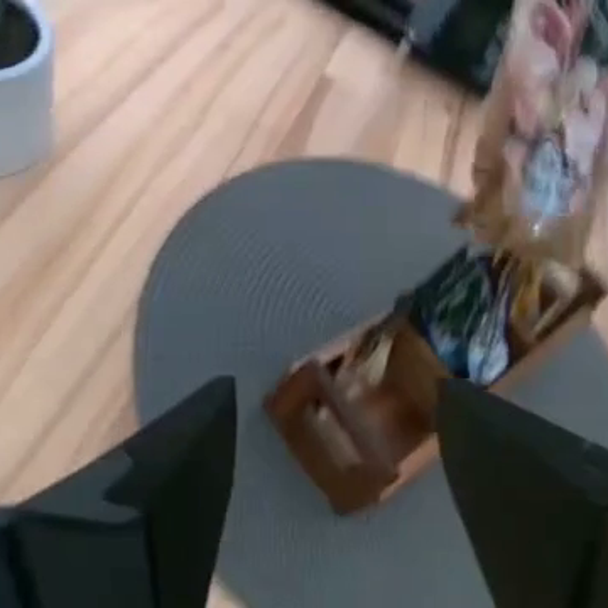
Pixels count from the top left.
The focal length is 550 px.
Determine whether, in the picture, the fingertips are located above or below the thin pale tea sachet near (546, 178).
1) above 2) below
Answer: 2
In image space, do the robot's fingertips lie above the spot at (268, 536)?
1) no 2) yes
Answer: 2
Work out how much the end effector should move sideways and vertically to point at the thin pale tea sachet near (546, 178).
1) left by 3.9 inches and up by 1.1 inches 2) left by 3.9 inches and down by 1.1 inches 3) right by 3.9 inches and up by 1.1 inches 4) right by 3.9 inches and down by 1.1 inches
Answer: 3
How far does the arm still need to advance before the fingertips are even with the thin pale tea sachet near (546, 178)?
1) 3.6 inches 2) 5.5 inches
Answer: 2
